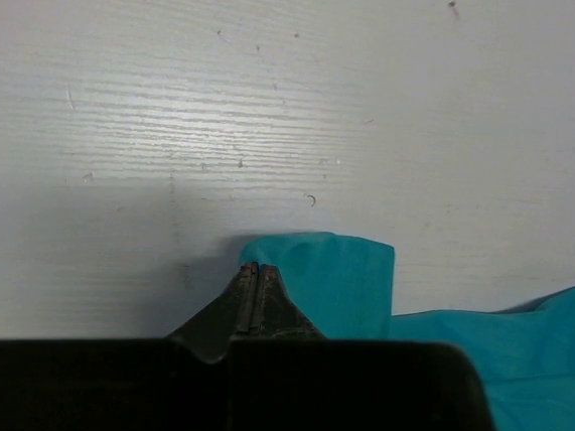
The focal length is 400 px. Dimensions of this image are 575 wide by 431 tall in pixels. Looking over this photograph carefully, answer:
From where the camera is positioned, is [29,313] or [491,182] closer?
[29,313]

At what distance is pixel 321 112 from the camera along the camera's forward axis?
0.20 metres

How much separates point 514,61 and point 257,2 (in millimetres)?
147

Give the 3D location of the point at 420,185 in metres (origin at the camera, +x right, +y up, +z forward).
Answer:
(0.072, 0.016, 0.217)

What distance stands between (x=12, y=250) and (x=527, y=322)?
0.28 m

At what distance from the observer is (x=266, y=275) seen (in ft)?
0.42

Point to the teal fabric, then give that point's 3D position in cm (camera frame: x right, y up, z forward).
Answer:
(337,280), at (2.5, -3.3, 19.9)

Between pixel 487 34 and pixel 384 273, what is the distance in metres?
0.14

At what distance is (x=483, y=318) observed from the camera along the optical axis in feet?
0.75

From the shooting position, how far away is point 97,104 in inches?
6.64

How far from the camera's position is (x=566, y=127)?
241 mm

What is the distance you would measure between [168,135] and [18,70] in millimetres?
64

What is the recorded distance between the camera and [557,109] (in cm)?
23.8

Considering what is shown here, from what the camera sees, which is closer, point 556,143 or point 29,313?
point 29,313

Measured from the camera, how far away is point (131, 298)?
17.9 centimetres

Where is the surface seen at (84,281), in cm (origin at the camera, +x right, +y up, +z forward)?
(-9.2, -3.0, 17.3)

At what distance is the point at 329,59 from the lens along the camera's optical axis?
196 mm
